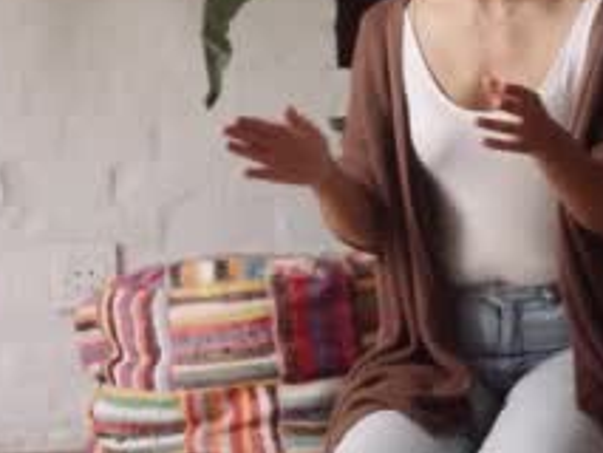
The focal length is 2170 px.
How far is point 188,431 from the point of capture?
3.50 meters

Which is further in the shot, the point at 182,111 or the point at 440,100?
the point at 182,111

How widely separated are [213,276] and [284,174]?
110cm

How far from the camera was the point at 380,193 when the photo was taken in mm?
2748

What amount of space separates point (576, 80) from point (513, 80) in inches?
3.2

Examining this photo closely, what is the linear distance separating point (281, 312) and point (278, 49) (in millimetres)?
657

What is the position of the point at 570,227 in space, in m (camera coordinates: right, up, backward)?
(0.33, 0.00, -2.64)

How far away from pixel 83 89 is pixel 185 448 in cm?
72

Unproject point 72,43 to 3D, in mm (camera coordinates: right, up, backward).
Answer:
(-403, 321, -3821)

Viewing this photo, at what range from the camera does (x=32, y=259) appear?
151 inches

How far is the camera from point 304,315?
3.50m

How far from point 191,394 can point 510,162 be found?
99cm

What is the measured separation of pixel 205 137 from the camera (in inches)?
154

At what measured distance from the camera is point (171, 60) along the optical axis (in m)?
3.89

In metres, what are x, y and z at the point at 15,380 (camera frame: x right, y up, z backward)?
(-0.50, -0.27, -3.84)

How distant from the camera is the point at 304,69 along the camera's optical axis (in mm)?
3976

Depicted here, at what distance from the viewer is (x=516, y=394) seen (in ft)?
8.82

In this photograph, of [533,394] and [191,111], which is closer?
[533,394]

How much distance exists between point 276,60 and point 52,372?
0.69 metres

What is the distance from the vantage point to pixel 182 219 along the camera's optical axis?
12.8 ft

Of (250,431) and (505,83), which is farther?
(250,431)
